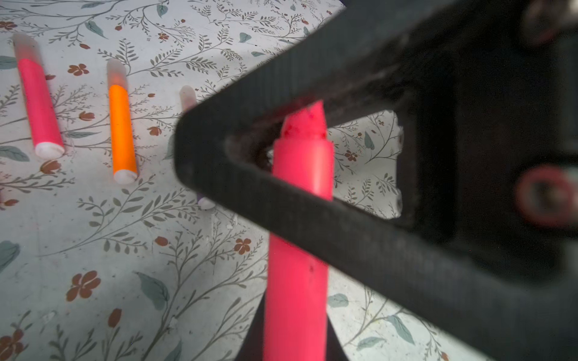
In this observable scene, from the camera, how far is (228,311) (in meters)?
0.151

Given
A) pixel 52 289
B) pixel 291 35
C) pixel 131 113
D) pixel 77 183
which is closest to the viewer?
pixel 52 289

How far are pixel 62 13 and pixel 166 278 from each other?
0.310m

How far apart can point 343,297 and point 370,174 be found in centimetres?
14.9

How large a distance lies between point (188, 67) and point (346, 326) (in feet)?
1.042

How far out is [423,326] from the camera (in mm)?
195

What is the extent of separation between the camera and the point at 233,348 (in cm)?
14.2

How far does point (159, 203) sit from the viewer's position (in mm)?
171

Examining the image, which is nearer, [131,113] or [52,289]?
[52,289]

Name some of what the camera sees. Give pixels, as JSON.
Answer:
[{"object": "pink-red pen", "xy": [300, 168]}]

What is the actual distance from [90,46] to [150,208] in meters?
0.199

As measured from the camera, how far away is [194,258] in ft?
0.525

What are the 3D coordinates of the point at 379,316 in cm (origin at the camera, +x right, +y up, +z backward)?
(8.2, -11.7, -18.5)

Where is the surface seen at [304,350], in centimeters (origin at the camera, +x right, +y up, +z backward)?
(0.4, -4.1, -5.2)

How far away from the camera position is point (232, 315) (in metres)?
0.151

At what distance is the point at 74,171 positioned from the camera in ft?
0.532

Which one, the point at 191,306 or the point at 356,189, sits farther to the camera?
the point at 356,189

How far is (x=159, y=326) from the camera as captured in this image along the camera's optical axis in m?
0.135
